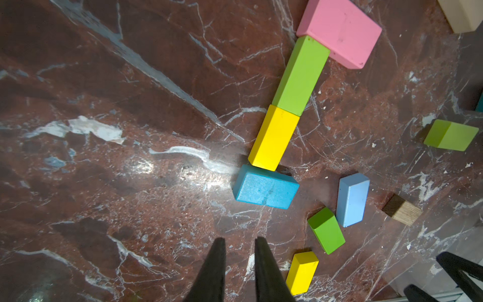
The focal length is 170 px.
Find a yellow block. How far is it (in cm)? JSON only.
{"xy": [279, 125], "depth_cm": 14.0}
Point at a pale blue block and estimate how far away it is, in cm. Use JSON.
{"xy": [262, 187], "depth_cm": 15.7}
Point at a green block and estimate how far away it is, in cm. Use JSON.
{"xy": [309, 55], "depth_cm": 12.6}
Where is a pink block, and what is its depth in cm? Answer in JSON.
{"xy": [334, 22], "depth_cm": 12.0}
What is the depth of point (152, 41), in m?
0.109
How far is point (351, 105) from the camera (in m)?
0.167
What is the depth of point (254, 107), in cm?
14.2
